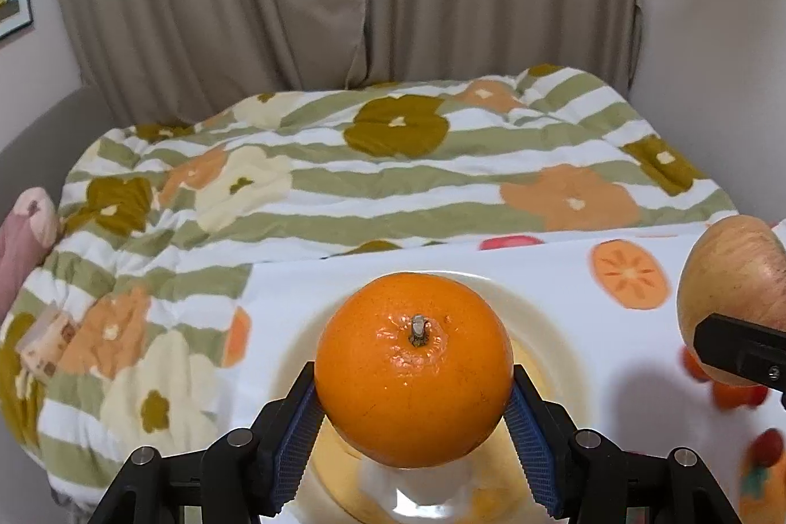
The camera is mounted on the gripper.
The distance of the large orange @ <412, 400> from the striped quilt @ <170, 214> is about 32.8 in.
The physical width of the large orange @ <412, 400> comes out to 2.2 in.
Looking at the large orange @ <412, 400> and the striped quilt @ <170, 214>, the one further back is the striped quilt.
